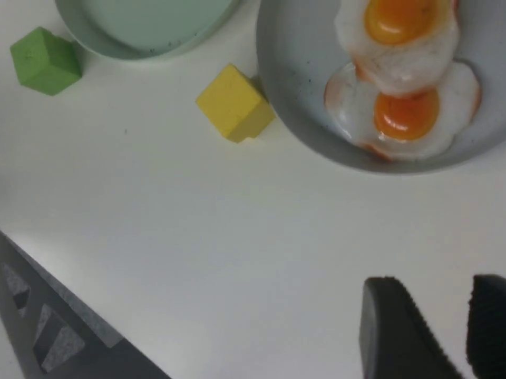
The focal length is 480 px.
Query: With the origin at the yellow cube @ 232,103 and x increasing to the right in the image, is the green block @ 42,53's x coordinate positive or negative?
Result: Negative.
Query: From the camera's view, would pushing the green block @ 42,53 on its right side make it slide toward the yellow cube @ 232,103?
Result: No.
